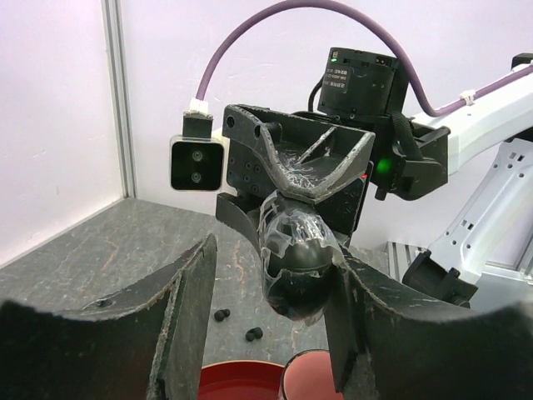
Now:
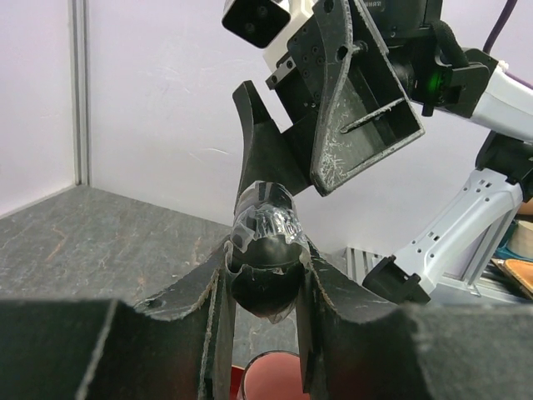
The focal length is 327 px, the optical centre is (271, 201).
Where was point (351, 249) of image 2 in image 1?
[393, 243]
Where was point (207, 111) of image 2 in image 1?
hidden
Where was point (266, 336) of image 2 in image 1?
[308, 334]
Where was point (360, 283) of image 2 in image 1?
[400, 281]
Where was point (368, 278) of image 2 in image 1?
[407, 275]
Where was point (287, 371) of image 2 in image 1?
[326, 369]
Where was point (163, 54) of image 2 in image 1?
[192, 67]
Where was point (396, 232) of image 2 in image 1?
[439, 223]
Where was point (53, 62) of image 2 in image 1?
[96, 88]
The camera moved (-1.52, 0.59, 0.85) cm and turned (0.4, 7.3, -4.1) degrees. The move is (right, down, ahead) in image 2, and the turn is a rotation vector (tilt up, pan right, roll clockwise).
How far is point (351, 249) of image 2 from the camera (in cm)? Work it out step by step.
Same point in image 1: (393, 243)
Lens distortion: small
Without the rotation = (393, 243) rotated by (-0.4, -7.3, 4.1) degrees = (344, 251)
Disparity in x = 344 - 351 = -7 px, too small to triangulate
Depth by eye: about 81.8 cm
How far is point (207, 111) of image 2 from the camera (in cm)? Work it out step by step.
Same point in image 1: hidden, so can't triangulate
Depth by eye: about 76.0 cm
